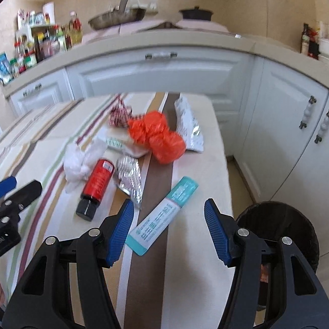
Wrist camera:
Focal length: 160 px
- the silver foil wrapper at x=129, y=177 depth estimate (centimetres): 16.5
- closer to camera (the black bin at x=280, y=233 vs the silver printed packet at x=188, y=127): silver printed packet
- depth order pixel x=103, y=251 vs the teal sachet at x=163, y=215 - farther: teal sachet at x=163, y=215
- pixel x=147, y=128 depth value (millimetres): 178
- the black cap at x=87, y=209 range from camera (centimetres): 13.4
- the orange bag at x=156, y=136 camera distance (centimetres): 16.6
